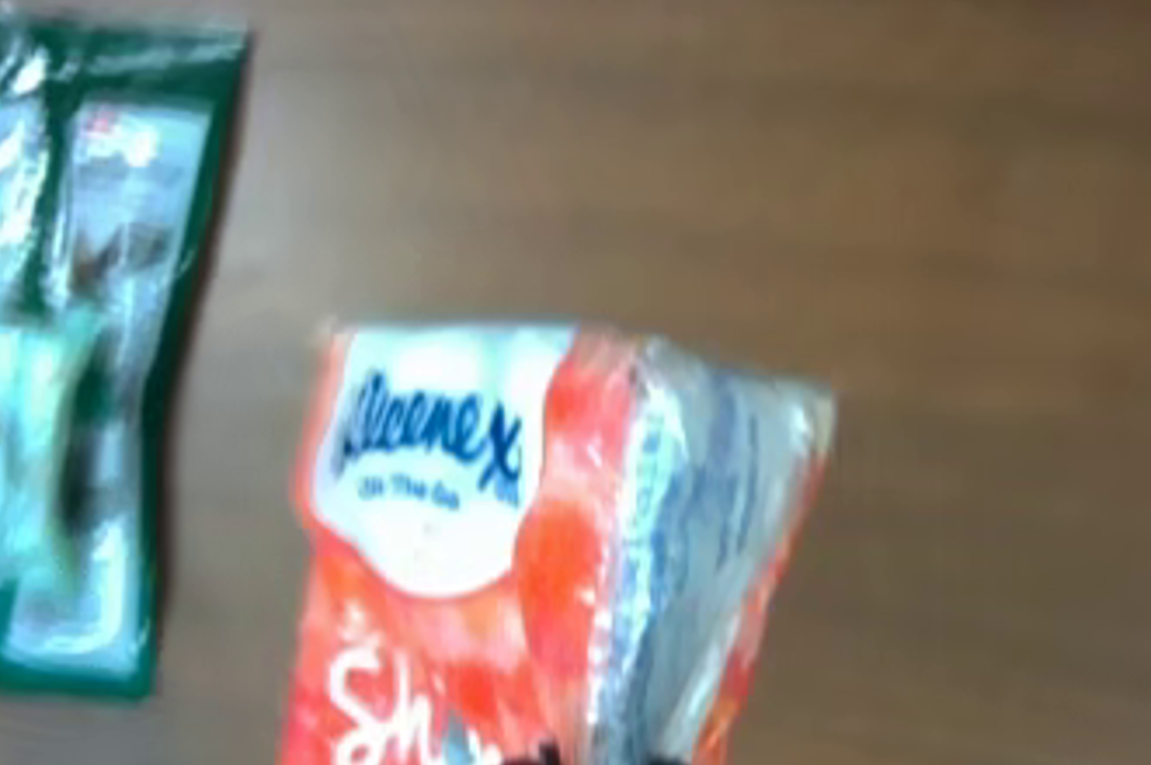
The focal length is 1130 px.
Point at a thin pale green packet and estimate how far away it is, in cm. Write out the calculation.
Location: (95, 106)
Edge pixels: (0, 688), (99, 20)
Size in the image = sqrt((99 - 0)^2 + (688 - 20)^2) = 675 px
Real size: about 29.3 cm
Distance = focal length * real size / size in the image = 1130 * 29.3 / 675 = 49.1 cm
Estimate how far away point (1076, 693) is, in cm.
40.0
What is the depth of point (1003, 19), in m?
0.416
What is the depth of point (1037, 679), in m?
0.403
